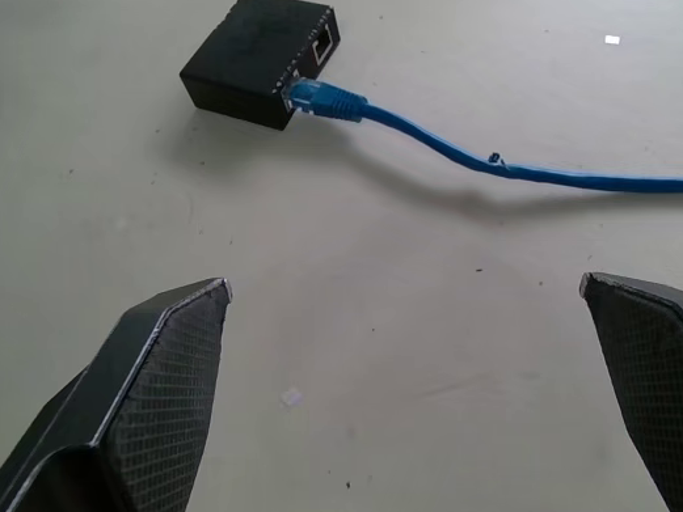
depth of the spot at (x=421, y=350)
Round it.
It's 15cm away.

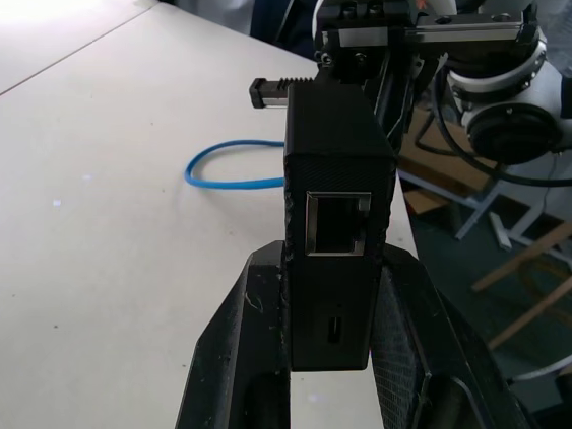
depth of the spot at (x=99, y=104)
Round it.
It's 38cm away.

